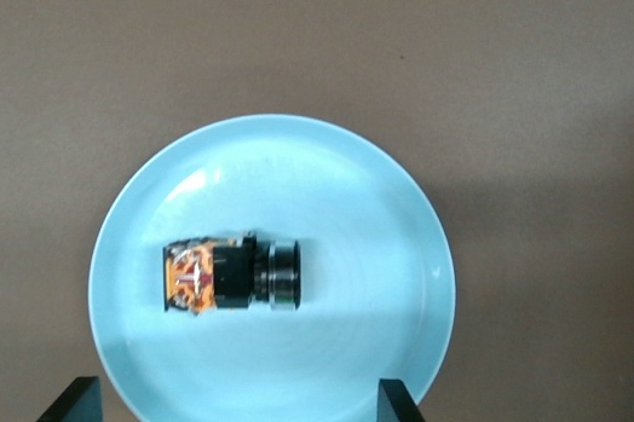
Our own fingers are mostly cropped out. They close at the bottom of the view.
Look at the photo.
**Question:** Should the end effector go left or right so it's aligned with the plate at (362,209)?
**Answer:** right

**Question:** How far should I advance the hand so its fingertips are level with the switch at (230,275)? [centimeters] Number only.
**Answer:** 6.5

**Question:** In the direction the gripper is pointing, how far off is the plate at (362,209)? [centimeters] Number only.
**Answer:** 8.7

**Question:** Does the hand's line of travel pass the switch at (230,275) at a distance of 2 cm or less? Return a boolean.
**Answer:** False

